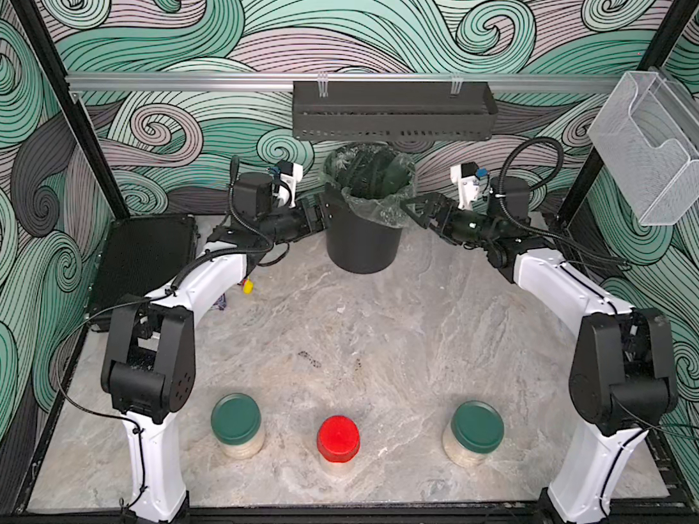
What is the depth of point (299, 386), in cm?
93.2
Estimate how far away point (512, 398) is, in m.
0.915
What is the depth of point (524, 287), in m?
0.683
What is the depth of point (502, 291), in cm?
108.8
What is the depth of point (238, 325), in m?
1.026
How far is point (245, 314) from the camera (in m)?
1.044
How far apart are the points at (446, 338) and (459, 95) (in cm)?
51.4
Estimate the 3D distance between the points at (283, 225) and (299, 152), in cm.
37.1
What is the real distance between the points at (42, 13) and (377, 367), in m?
0.945
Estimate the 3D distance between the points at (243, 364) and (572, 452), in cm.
60.8
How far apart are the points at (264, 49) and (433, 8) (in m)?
0.338
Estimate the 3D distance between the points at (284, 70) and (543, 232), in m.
0.603
